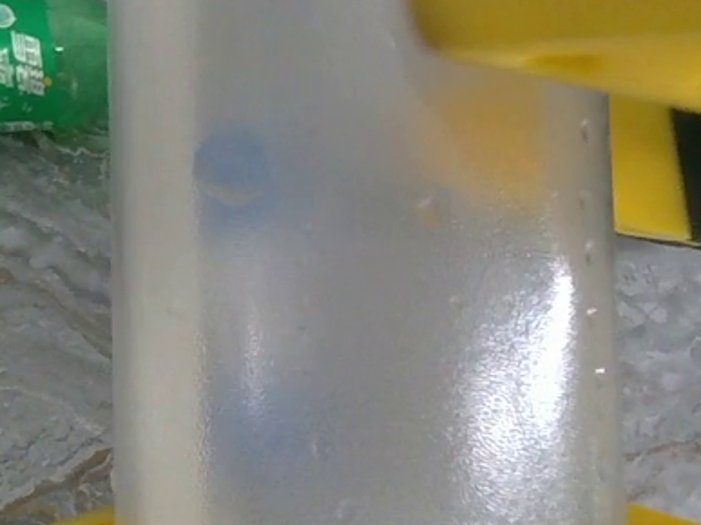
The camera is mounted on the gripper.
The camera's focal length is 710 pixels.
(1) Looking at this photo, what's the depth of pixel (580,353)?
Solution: 2.7 inches
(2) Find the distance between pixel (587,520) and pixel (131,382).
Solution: 1.8 inches
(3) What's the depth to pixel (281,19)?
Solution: 2.6 inches
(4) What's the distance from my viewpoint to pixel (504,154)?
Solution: 2.7 inches
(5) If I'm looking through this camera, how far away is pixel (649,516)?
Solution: 3.3 inches
